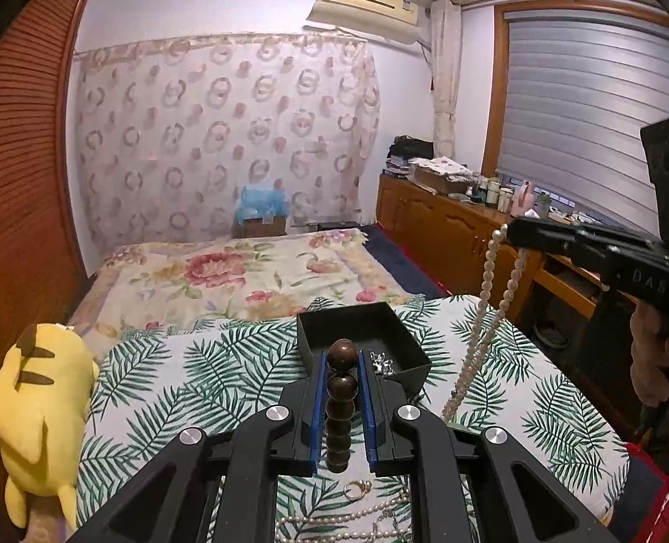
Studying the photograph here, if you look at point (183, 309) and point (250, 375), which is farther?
point (183, 309)

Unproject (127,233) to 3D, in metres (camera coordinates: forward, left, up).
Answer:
(1.700, 1.547, 0.305)

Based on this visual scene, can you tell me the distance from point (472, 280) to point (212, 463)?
1687 millimetres

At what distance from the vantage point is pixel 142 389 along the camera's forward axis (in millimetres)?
277

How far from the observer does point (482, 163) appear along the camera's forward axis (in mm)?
1766

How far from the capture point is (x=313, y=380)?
100mm

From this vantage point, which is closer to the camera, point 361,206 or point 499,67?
point 499,67

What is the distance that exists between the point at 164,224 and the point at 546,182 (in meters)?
2.635

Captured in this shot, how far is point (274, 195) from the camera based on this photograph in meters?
2.027

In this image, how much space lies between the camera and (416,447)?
2.50 inches

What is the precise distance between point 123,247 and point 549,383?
1.647m

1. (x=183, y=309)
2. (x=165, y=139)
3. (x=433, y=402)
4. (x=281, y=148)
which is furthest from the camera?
(x=281, y=148)

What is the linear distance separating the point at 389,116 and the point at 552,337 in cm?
201.3

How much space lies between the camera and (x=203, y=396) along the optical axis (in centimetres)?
29.0

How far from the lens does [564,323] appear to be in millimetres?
1245

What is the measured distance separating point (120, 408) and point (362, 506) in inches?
11.81

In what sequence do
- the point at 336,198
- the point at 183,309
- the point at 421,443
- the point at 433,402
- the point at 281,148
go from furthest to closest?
the point at 336,198 → the point at 281,148 → the point at 183,309 → the point at 433,402 → the point at 421,443

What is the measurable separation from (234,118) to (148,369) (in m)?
1.894

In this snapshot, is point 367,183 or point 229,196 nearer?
point 229,196

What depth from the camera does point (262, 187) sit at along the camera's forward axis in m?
2.020

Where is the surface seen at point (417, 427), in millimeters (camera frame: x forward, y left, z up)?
(68, -23, -44)

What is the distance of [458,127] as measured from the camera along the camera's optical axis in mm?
1890

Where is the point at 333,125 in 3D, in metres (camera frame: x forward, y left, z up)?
(1.953, 0.012, 1.109)
